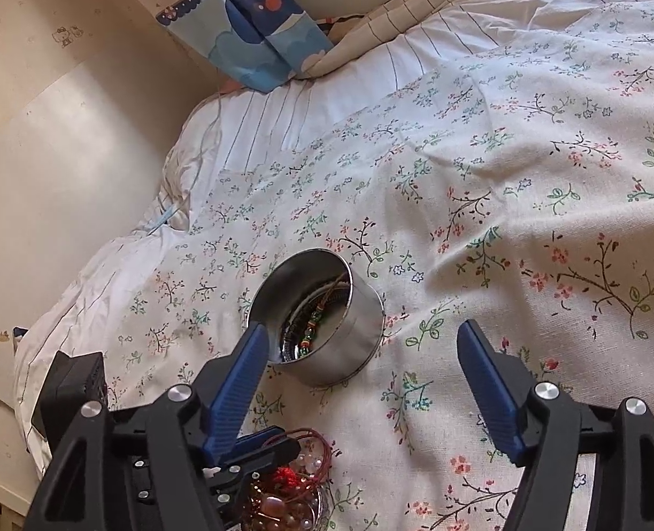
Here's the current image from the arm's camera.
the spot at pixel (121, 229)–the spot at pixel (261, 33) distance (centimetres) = 68.7
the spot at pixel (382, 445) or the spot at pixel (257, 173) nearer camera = spot at pixel (382, 445)
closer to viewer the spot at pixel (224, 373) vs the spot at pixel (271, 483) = spot at pixel (224, 373)
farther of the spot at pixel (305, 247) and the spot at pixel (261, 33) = spot at pixel (261, 33)
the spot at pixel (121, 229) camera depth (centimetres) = 80.6
